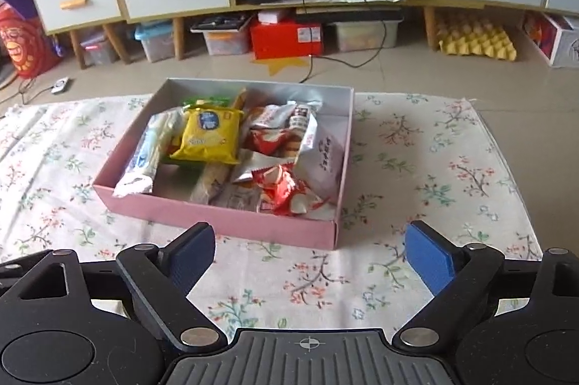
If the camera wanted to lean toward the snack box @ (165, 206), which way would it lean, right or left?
Left
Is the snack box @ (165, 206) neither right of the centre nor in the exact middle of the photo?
Yes
